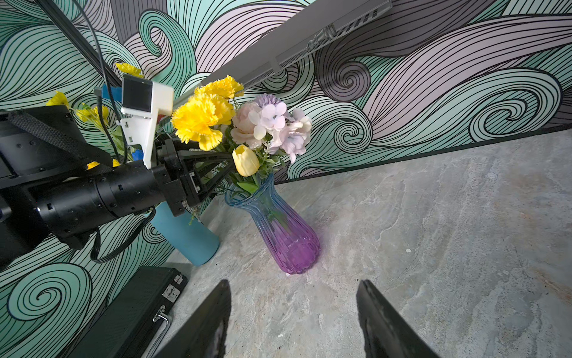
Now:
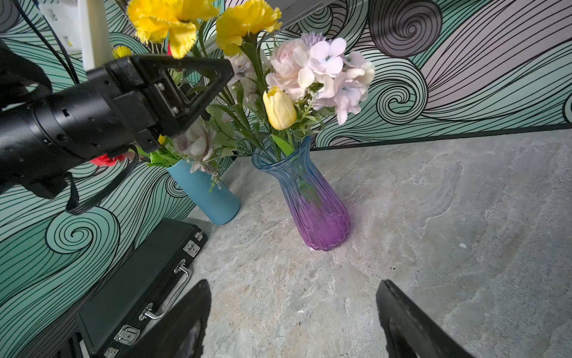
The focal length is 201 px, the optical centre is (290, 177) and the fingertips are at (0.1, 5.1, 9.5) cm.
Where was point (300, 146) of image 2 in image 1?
[264, 182]
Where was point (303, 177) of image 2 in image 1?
[271, 208]
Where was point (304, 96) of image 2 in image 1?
[260, 145]
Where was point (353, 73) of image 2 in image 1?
[294, 126]
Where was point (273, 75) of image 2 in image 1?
[236, 130]
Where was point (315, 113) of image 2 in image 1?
[272, 156]
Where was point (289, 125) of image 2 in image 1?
[253, 172]
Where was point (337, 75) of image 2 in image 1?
[282, 129]
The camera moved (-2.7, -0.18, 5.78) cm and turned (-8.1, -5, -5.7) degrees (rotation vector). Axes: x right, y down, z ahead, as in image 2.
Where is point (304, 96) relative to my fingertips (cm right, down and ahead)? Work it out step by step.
In image 1: (260, 145)
Lens distortion: small
Without the rotation = (260, 145) rotated by (8.1, 5, 5.7) degrees = (282, 113)
Disparity in x = 282 - 304 = -22 px
Pixels from centre = 282 - 290 = -8 px
Depth = (focal length · move right - pixels from centre · move ahead) / disparity = (201 · (-2.7) - (-8) · 5.78) / (-22) = (-542.7 - (-46.24)) / (-22) = -496.46 / (-22) = 22.6 cm
Right of the camera ≈ 1.5 cm
Down from the camera ≈ -8.5 cm
From the fingertips = (right, down, depth) - fingertips = (1.5, -8.5, 22.6) - (0.1, 5.1, 9.5) = (1.4, -13.6, 13.1) cm
Would the fingertips close on that exact spot? no
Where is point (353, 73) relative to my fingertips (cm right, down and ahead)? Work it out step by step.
In image 1: (294, 126)
Lens distortion: small
Without the rotation = (294, 126) rotated by (8.1, 5, 5.7) degrees = (319, 96)
Disparity in x = 319 - 353 = -34 px
Pixels from centre = 319 - 290 = 29 px
Depth = (focal length · move right - pixels from centre · move ahead) / disparity = (201 · (-2.7) - 29 · 5.78) / (-34) = (-542.7 - 167.62) / (-34) = -710.32 / (-34) = 20.9 cm
Right of the camera ≈ 6.5 cm
Down from the camera ≈ -10.1 cm
From the fingertips = (right, down, depth) - fingertips = (6.5, -10.1, 20.9) - (0.1, 5.1, 9.5) = (6.4, -15.2, 11.4) cm
Would the fingertips close on that exact spot? no
